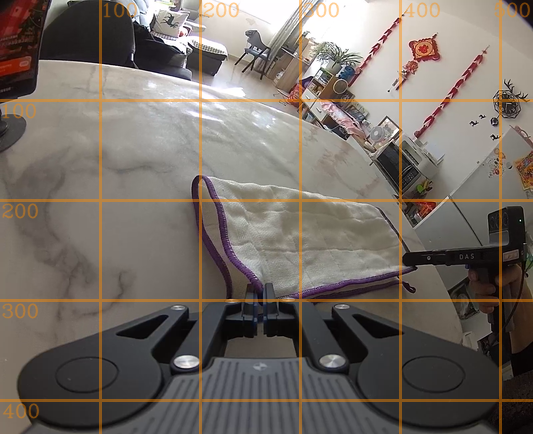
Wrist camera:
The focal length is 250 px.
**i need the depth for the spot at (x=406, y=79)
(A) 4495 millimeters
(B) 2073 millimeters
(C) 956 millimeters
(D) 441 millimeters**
B

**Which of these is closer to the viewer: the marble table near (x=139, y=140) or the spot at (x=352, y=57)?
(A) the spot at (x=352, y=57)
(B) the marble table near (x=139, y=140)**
B

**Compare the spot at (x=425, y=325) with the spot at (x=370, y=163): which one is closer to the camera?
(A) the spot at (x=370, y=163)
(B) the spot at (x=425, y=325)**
B

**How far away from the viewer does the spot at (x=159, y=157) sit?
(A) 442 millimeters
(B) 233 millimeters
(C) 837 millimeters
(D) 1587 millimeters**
B

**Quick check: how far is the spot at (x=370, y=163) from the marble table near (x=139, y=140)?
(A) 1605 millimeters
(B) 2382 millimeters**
B

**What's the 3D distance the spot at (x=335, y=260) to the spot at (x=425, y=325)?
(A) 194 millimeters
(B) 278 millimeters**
A

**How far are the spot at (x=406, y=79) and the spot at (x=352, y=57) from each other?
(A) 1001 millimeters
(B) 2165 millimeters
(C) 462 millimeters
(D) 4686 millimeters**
A

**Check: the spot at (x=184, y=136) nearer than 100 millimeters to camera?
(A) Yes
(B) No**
B

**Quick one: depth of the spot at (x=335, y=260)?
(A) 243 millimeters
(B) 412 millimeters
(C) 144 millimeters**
A

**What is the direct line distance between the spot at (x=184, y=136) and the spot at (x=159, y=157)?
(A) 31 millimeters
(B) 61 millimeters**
B

